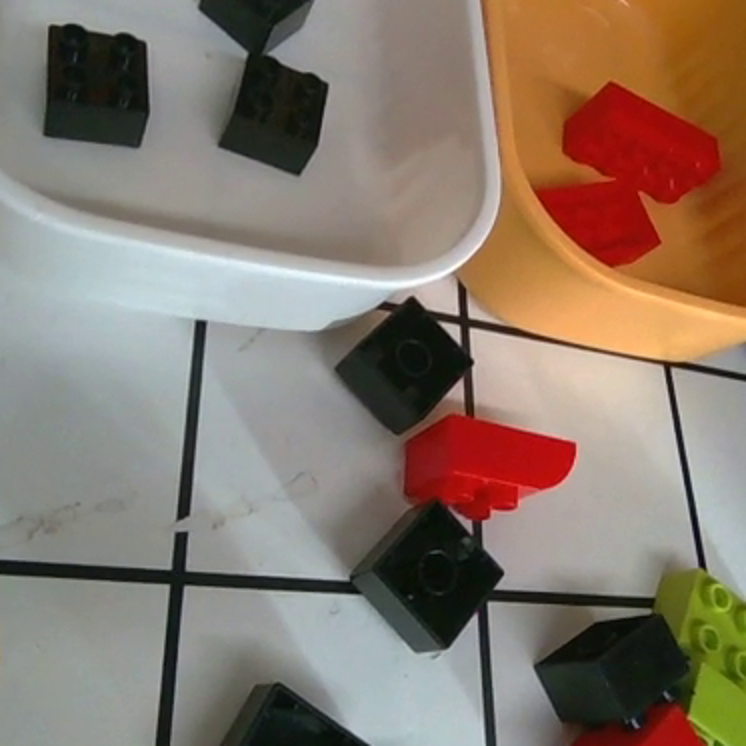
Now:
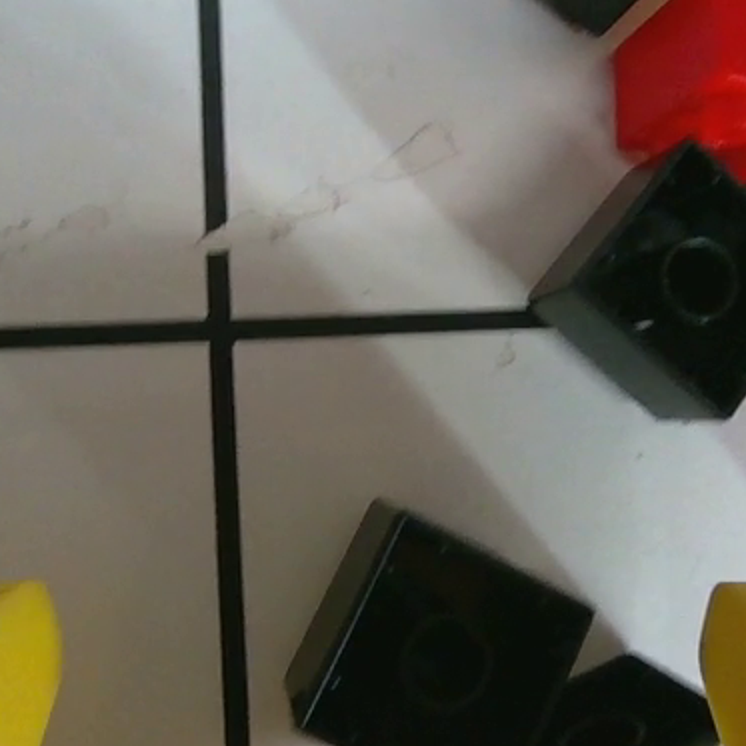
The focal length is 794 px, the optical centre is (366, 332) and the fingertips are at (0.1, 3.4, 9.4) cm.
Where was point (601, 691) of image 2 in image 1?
out of view
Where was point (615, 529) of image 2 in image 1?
[389, 720]
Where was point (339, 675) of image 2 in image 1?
out of view
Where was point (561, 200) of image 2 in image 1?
[372, 521]
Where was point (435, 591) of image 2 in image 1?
[290, 730]
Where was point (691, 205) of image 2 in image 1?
[435, 532]
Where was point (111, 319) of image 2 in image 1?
[117, 565]
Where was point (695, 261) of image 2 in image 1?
[435, 562]
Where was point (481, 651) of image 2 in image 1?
out of view
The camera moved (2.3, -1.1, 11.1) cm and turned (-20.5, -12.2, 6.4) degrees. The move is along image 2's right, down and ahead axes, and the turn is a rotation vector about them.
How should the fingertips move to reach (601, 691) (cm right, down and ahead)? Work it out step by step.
Same point in image 1: out of view, so can't triangulate
Estimated depth: about 12.5 cm
Right of the camera = (x - centre x) * depth / focal length = (601 - 366) * 12.5 / 794 = 3.7 cm
Down from the camera = (y - centre y) * depth / focal length = (691 - 332) * 12.5 / 794 = 5.7 cm
From the fingertips = (right, down, depth) - fingertips = (3.7, 5.7, 12.5) - (0.1, 3.4, 9.4) = (3.6, 2.3, 3.1) cm
Would closing now pinch that exact spot? no
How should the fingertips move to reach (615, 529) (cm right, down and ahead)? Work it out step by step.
Same point in image 1: (389, 720)
Lens distortion: small
With the camera's turn undone = (389, 720) rotated by (20.5, 12.2, -6.4) degrees = (578, 402)
Shift in y = 402 - 529 = -127 px
Pixels from centre = 402 - 332 = 70 px
Depth = (focal length * move down - pixels from centre * move ahead) / shift = (794 * (-1.1) - 70 * 11.1) / (-127) = (-873.4 - 777) / (-127) = -1650.4 / (-127) = 13.0 cm
Right of the camera = (x - centre x) * depth / focal length = (615 - 366) * 13.0 / 794 = 4.1 cm
Down from the camera = (y - centre y) * depth / focal length = (529 - 332) * 13.0 / 794 = 3.2 cm
From the fingertips = (right, down, depth) - fingertips = (4.1, 3.2, 13.0) - (0.1, 3.4, 9.4) = (4.0, -0.2, 3.6) cm
Would closing now pinch that exact spot? no
